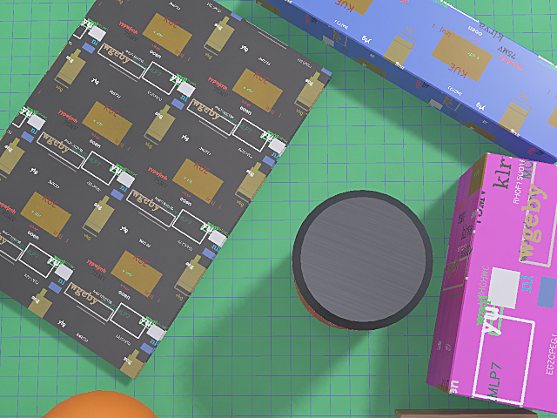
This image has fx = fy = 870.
Please estimate how far the can @ [361, 260] lies from pixel [550, 141]. Tell me briefly.
Answer: Around 16.1 cm, point to point.
How far is it from pixel [15, 154] over to pixel [447, 282]? Tell me briefly.
Answer: Just about 27.0 cm.
Depth reading at the can @ [361, 260]? Tell me briefly.
Answer: That's 40.4 cm.
depth of pixel [108, 165]
Tell me briefly.
Answer: 52.8 cm or so.
